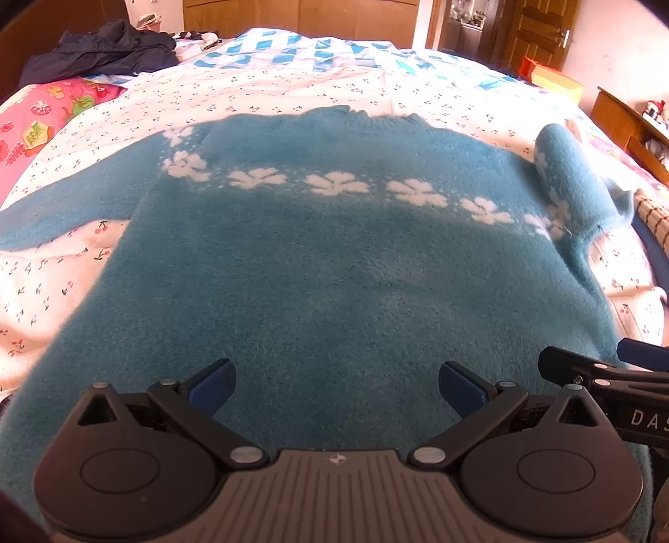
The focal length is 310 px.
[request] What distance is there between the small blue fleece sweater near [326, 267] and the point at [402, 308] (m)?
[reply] 0.055
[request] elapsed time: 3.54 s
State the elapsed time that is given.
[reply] The elapsed time is 3.54 s.
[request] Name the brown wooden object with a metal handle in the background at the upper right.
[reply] A door
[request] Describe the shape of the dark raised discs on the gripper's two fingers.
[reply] They are round, like flat circular pads.
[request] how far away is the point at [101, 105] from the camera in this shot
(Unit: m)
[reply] 0.380
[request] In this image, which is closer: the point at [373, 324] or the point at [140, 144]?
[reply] point at [373, 324]
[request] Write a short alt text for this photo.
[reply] A robotic gripper faces a teal sweater with a row of white flowers, spread out on a bed with patterned sheets.
